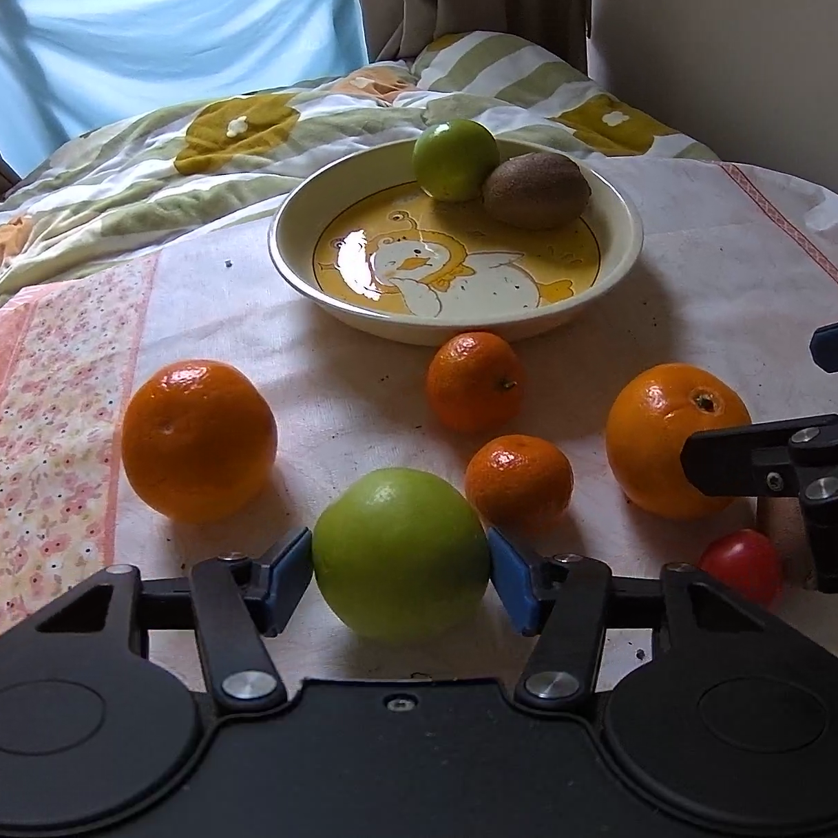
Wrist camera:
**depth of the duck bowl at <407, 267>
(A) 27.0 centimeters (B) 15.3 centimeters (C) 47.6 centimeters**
(A) 27.0 centimeters

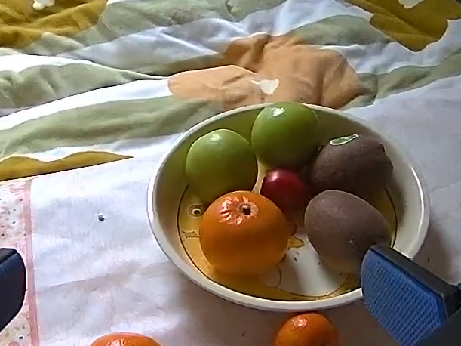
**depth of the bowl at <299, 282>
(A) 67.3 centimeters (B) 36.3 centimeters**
(B) 36.3 centimeters

